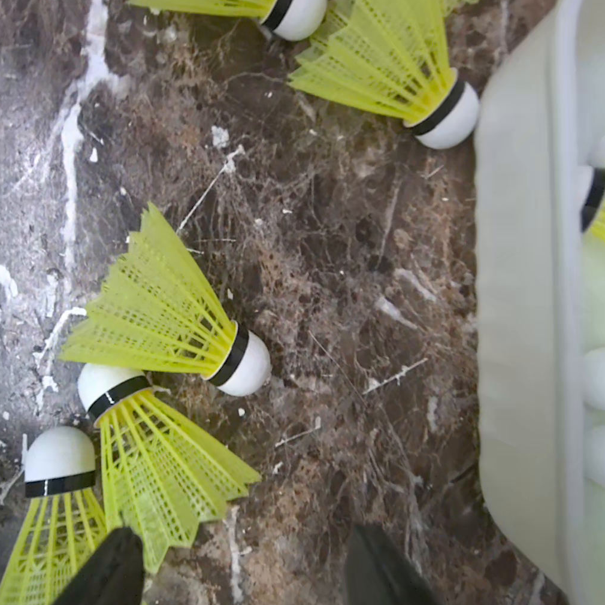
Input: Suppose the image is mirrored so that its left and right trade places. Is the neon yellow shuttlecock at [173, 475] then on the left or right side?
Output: Right.
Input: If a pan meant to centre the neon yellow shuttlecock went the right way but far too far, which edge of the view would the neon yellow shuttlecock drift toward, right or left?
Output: Right.
